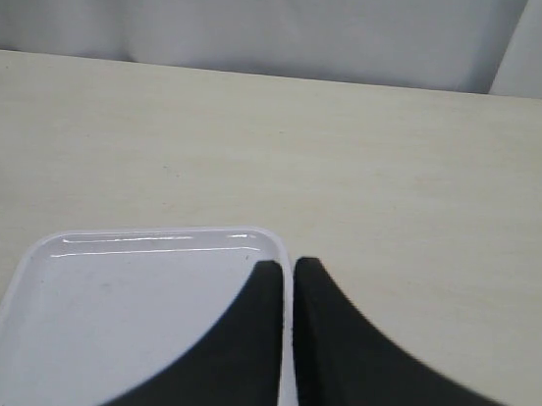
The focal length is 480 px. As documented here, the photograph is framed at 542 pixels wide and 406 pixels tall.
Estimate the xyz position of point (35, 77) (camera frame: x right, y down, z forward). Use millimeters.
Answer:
(-304, -162, 624)

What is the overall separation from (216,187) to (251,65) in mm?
292

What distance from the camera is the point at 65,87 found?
0.606 meters

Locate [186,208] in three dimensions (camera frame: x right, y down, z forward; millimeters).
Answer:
(-76, 5, 435)

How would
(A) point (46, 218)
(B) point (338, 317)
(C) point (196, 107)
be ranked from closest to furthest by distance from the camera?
(B) point (338, 317) → (A) point (46, 218) → (C) point (196, 107)

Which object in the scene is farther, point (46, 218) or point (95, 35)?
point (95, 35)

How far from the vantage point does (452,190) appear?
1.587 ft

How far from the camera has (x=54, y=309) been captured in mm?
343

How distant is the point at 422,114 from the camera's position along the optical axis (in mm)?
612

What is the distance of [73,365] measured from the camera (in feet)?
1.024

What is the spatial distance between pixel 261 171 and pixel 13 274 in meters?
0.236

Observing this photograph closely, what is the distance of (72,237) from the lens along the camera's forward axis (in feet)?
1.256

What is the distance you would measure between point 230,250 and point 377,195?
0.526 feet

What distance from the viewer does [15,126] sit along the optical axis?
0.525 m

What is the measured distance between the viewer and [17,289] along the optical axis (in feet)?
1.110

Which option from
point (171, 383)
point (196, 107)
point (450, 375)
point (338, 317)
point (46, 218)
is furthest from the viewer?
point (196, 107)

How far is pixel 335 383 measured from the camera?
2.53 inches

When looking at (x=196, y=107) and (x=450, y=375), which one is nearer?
(x=450, y=375)

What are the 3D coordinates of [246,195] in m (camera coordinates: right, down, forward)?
(-0.023, -0.007, 0.455)

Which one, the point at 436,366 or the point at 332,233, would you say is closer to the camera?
the point at 436,366

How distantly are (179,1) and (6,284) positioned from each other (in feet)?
1.408

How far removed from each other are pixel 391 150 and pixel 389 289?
211mm

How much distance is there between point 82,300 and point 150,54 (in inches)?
17.16
